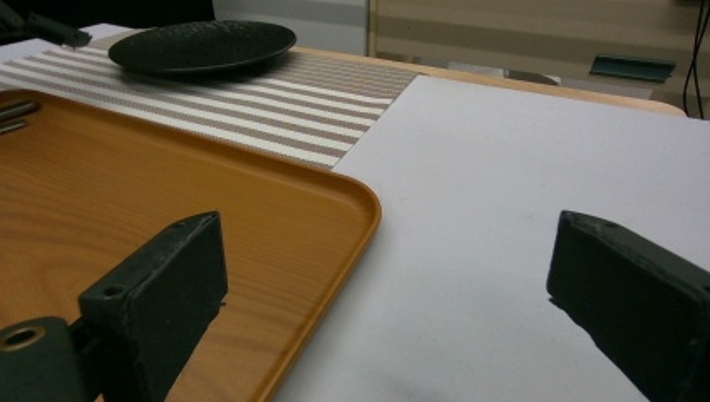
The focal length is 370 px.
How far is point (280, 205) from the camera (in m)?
0.217
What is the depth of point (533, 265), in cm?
18.6
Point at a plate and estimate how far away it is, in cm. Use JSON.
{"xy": [208, 46], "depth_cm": 45.2}
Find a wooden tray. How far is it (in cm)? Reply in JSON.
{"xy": [108, 175], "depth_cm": 24.0}
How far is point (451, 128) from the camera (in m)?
0.304
